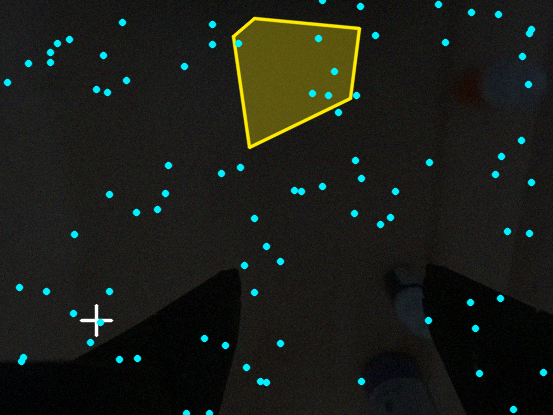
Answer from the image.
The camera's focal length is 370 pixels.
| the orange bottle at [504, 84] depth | 0.140 metres. |
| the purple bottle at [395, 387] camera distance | 0.182 metres. |
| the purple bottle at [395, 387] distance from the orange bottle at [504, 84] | 0.147 metres. |
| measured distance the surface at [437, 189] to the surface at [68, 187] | 0.188 metres. |
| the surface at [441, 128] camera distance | 0.177 metres. |
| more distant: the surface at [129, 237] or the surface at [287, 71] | The surface at [129, 237]. |
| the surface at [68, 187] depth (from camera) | 0.195 metres. |
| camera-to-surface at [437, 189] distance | 0.185 metres. |
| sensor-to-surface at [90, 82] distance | 0.179 metres. |
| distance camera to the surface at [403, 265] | 0.198 metres. |
